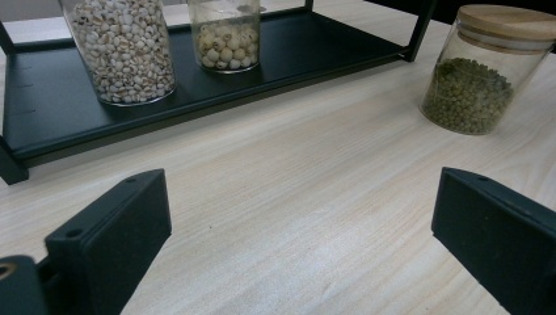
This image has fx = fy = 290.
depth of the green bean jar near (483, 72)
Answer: 7.9 inches
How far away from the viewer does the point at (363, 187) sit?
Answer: 7.1 inches
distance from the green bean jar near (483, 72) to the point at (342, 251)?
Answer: 6.5 inches
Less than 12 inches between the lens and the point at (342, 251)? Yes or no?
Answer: yes
